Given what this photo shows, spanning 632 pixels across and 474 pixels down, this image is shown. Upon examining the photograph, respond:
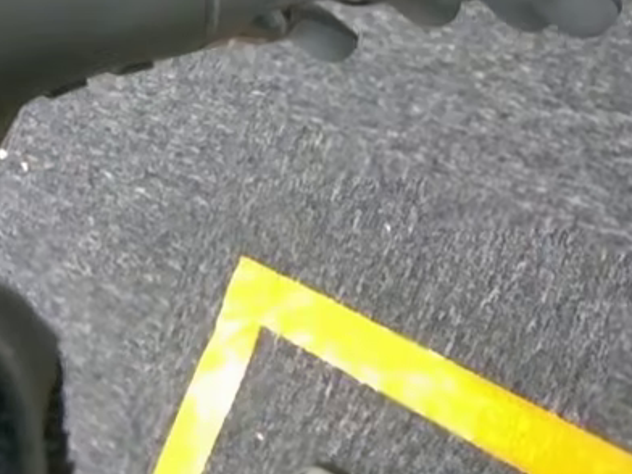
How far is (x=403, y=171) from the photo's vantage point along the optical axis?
74.7 centimetres

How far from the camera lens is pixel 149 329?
884 millimetres

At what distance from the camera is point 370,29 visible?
2.502ft

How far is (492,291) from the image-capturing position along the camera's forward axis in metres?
0.71

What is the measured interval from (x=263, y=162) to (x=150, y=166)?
0.15m

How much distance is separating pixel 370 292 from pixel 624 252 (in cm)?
27.4

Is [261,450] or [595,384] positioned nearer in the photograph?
[595,384]

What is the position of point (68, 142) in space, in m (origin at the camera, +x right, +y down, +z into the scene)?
(-0.296, -0.117, 0.910)

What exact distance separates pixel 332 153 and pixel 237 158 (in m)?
0.12

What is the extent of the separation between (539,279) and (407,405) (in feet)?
0.66

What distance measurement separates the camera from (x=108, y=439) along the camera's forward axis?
35.94 inches

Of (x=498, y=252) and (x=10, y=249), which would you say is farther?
(x=10, y=249)

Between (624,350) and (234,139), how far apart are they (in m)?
0.49

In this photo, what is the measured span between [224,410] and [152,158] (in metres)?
0.31

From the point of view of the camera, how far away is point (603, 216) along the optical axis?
2.172 ft

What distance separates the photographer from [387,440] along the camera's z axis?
30.59 inches

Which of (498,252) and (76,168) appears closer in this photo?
(498,252)

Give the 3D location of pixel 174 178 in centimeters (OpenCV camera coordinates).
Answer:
(-16.2, -7.1, 86.0)

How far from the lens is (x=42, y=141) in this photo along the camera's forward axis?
929 mm

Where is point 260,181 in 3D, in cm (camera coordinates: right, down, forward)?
(-6.0, -6.4, 81.6)

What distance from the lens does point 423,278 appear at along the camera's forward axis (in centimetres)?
74.0
